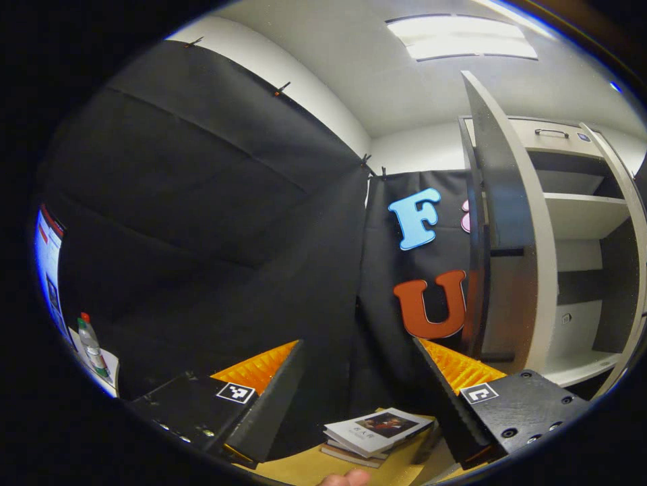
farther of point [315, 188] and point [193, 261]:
point [315, 188]
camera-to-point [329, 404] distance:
72.6 centimetres
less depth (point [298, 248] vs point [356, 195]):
point [298, 248]
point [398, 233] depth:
106.7 centimetres
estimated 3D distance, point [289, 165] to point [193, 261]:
53.9 centimetres
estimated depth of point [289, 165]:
80.8 centimetres
